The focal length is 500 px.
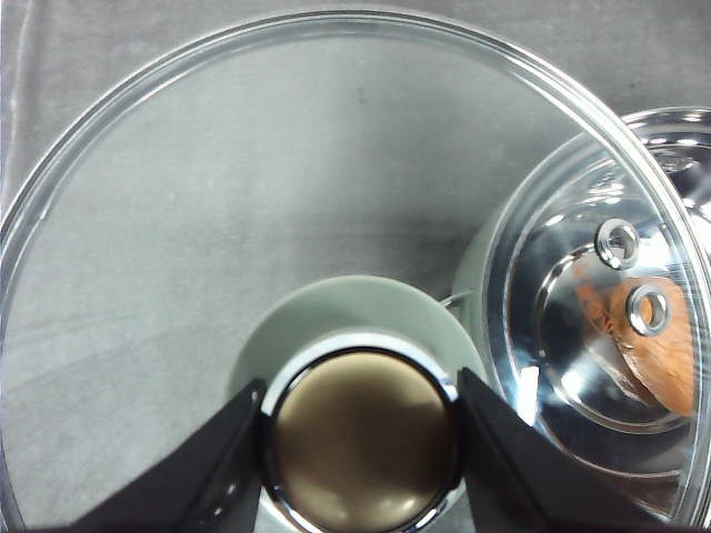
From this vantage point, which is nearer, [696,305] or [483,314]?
[696,305]

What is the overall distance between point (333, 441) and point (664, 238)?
141 millimetres

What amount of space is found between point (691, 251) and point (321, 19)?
0.469 ft

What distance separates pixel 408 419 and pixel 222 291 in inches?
14.59

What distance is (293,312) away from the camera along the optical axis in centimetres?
11.1

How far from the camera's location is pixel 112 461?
1.327 feet

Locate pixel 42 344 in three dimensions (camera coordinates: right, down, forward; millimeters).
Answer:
(-277, 67, 430)

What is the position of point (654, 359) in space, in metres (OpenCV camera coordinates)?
(0.180, 0.059, 0.321)

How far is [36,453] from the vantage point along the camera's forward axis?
40.9 cm

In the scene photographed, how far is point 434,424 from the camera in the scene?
0.283 ft

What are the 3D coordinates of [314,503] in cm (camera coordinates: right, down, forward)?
(-0.8, 3.5, 7.6)

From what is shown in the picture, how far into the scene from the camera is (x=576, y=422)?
1.147 feet

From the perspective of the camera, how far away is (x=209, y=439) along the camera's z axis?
0.076m

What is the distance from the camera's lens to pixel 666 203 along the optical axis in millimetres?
164

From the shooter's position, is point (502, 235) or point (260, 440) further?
point (502, 235)

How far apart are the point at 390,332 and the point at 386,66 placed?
0.423 meters

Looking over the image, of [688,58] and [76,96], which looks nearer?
[688,58]

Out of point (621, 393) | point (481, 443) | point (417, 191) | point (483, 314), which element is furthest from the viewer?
point (417, 191)

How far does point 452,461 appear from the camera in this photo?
3.32 inches

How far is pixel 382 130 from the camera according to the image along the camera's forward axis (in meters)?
0.454

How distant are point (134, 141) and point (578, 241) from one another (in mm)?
393

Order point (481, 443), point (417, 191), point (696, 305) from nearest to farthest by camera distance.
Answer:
1. point (481, 443)
2. point (696, 305)
3. point (417, 191)

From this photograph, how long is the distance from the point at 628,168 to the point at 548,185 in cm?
12.5
